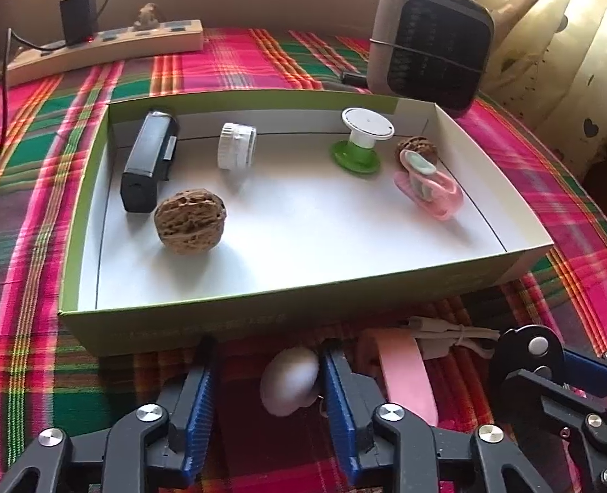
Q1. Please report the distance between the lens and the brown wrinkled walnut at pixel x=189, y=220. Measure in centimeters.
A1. I'd say 13.4 cm.

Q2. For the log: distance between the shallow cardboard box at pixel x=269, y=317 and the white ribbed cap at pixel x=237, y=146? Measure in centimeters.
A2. That's roughly 10.2 cm.

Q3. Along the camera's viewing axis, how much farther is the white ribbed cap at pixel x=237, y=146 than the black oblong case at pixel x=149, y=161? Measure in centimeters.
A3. Just about 2.7 cm.

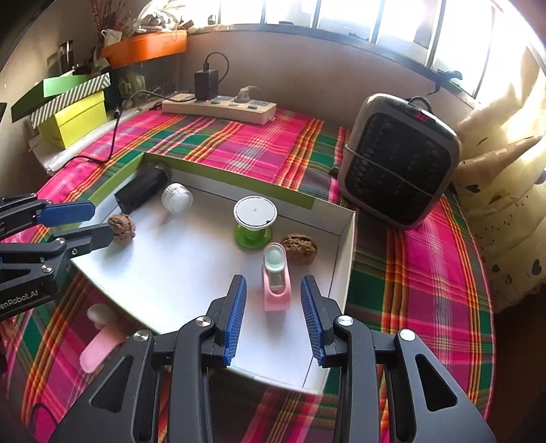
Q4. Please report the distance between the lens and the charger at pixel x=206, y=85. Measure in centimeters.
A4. I'd say 34.0 cm.

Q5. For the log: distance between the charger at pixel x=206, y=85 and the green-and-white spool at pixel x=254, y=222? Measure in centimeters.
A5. That's roughly 35.9 cm.

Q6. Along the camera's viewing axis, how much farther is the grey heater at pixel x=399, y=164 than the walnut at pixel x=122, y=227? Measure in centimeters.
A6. Just about 2.3 cm.

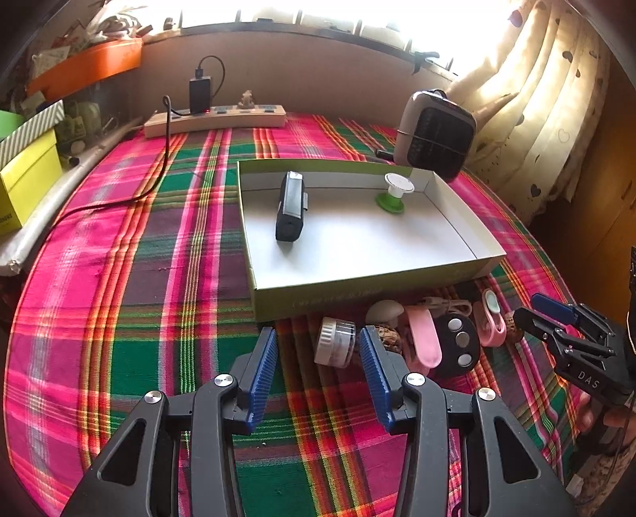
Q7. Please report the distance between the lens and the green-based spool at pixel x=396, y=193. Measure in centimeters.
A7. I'd say 23.8 cm.

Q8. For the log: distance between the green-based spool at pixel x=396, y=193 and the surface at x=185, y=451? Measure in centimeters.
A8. That's roughly 27.6 cm.

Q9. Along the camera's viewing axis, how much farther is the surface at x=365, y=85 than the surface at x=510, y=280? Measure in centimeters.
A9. Just about 23.3 cm.

